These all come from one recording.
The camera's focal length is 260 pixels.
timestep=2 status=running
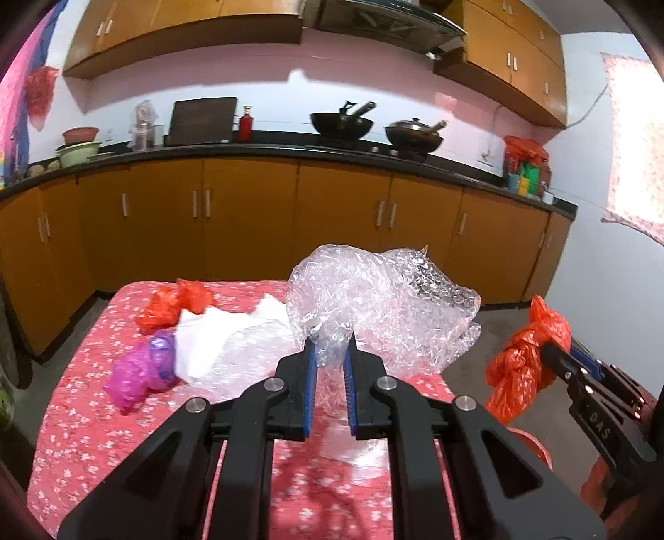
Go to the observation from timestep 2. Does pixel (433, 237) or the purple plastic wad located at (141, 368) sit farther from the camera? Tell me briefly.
Pixel (433, 237), I'd say.
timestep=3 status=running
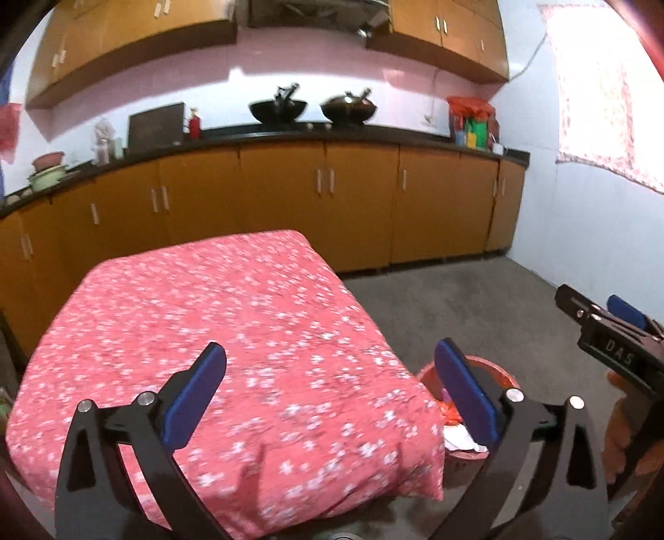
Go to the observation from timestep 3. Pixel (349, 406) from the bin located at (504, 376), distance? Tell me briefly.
0.487m or so.
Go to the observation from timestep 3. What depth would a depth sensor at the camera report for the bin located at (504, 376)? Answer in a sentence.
Its depth is about 0.464m.
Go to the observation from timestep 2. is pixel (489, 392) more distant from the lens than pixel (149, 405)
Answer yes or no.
yes
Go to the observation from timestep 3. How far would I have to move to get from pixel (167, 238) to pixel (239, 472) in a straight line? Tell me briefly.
approx 1.147m
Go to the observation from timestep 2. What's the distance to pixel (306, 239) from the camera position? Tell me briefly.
Depth: 1.046m.
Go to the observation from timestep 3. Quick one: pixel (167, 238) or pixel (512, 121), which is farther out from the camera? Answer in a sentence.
I think pixel (512, 121).
